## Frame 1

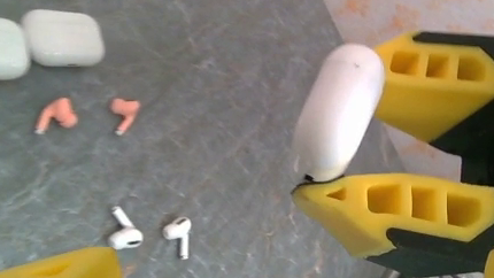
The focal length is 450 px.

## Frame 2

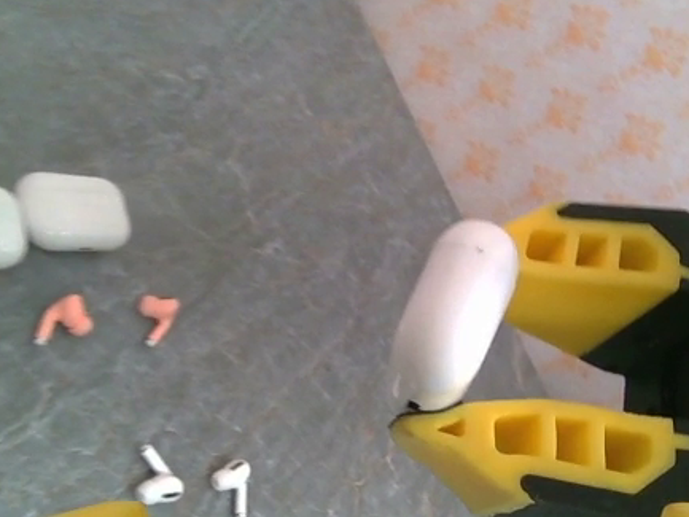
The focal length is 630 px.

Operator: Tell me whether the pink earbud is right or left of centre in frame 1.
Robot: Left.
